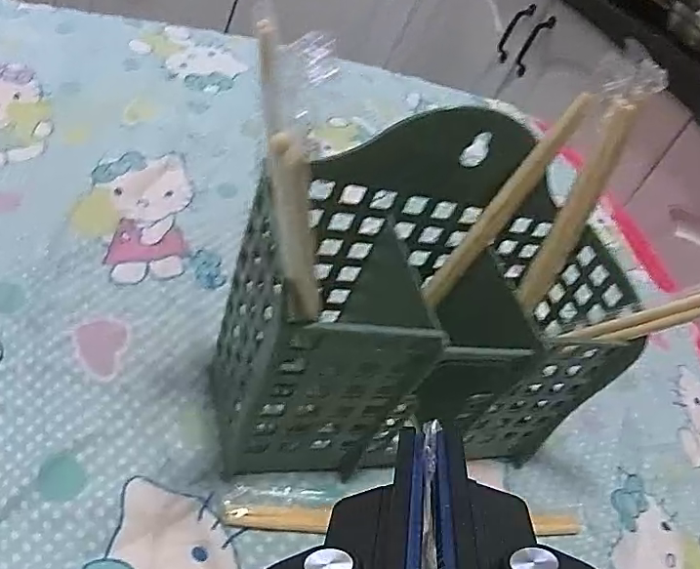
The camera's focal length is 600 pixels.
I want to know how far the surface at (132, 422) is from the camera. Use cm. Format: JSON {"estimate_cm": 25.7}
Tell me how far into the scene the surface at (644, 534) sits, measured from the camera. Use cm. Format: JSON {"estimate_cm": 31.2}
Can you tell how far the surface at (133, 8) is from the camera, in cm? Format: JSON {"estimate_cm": 117.4}
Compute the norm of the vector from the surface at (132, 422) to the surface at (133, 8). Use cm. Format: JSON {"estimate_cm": 120.0}
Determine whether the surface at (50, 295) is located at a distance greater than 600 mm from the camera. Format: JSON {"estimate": false}
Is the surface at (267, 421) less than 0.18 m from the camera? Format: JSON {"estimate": false}
